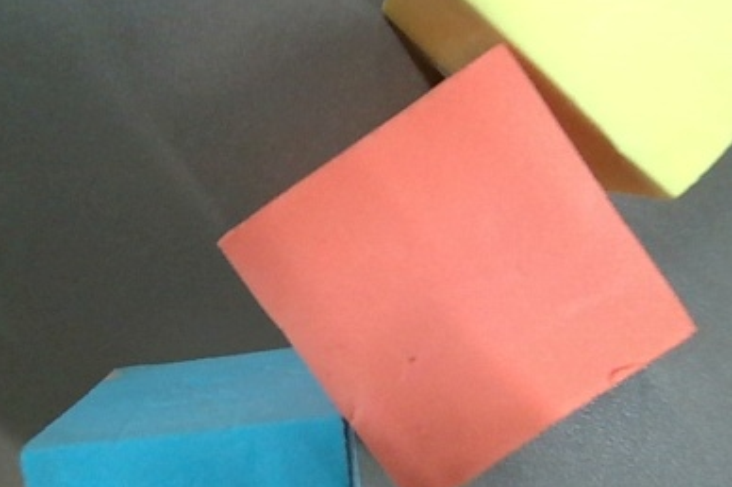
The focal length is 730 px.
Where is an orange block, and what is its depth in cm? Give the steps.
Position in the image: (463, 287)
Edge pixels: (360, 142), (551, 424)
Span in pixels = sqrt((551 - 360)^2 + (424 - 142)^2) = 341 px
True span: about 6.0 cm
Distance = focal length * true span / span in pixels = 730 * 6.0 / 341 = 12.8 cm
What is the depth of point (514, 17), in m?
0.119
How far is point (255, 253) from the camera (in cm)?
12.8
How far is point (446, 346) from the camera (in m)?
0.129
